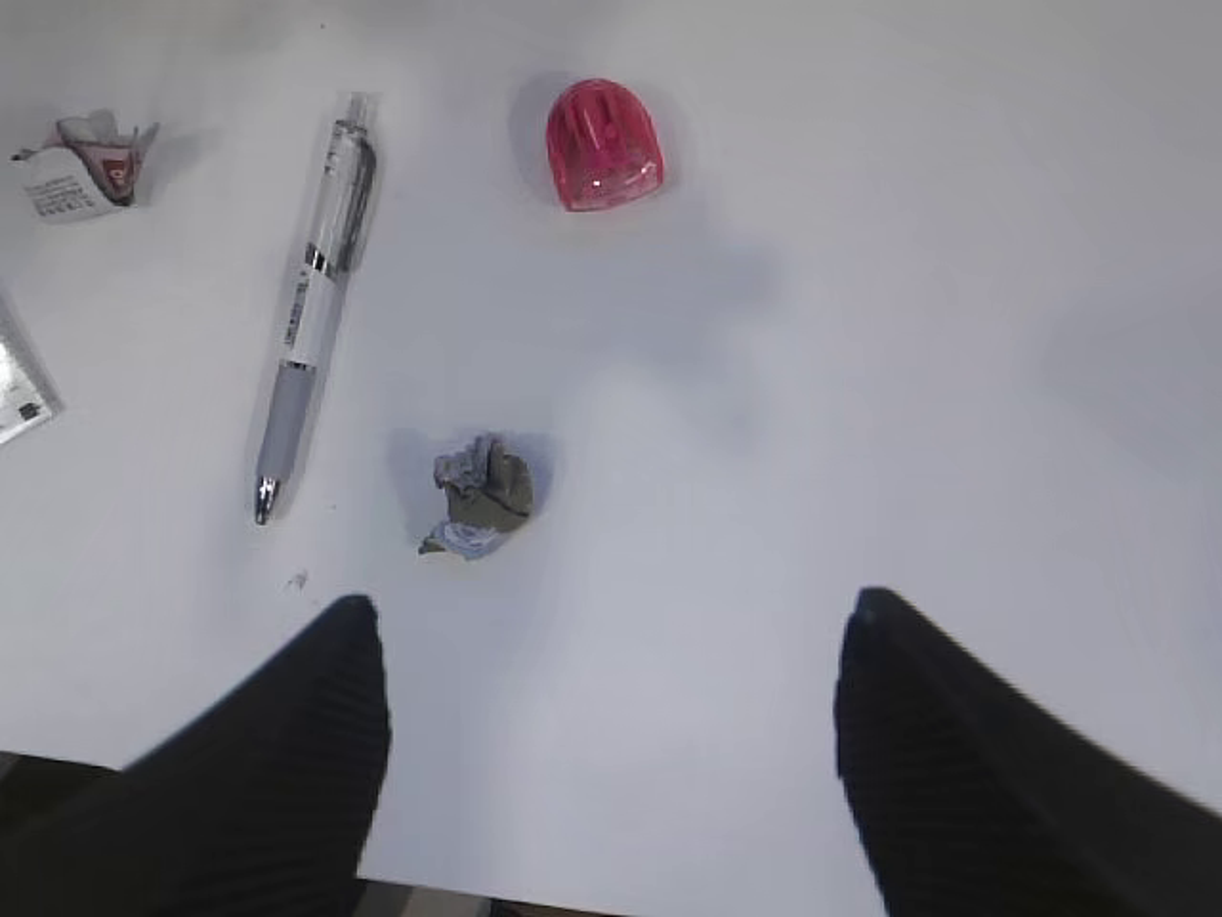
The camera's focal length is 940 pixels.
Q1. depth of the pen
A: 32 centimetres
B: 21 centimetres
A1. A: 32 centimetres

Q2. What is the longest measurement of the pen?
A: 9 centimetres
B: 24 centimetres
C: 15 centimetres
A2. C: 15 centimetres

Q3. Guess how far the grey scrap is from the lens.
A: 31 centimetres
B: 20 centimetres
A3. A: 31 centimetres

